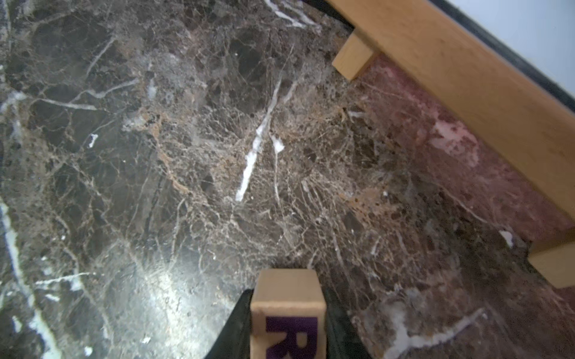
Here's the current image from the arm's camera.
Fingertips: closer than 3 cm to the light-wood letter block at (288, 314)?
yes
